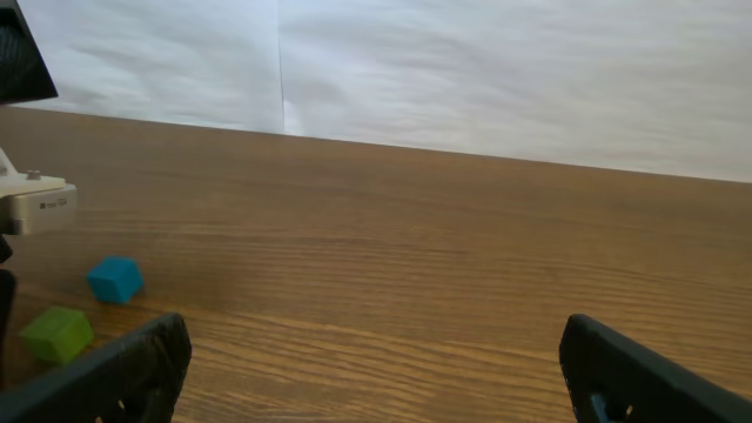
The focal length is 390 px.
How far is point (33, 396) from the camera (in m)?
0.062
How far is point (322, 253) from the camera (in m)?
0.394
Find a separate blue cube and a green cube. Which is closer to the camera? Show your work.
Separate blue cube: at (113, 277), depth: about 31.3 cm
Green cube: at (59, 334), depth: about 25.9 cm
Comparison: 25.9 < 31.3
Answer: green cube
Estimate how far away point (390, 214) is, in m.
0.460
